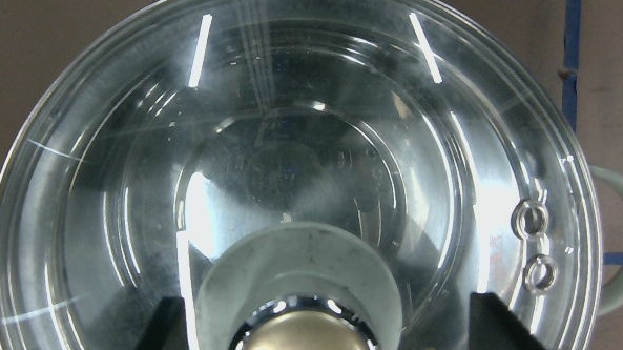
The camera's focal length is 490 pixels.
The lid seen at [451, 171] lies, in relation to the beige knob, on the right side of it in the image.
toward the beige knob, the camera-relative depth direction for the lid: closer
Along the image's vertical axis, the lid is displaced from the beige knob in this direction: up.
